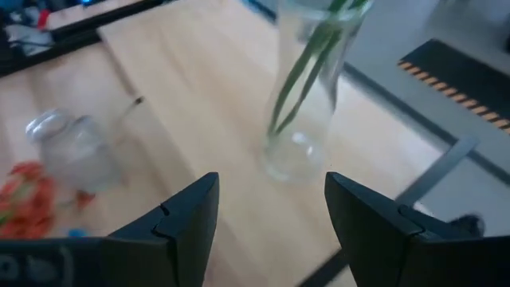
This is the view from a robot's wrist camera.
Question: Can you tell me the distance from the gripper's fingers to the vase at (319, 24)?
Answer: 3.0 in

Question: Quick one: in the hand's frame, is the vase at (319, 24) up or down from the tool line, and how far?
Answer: 2.5 in up

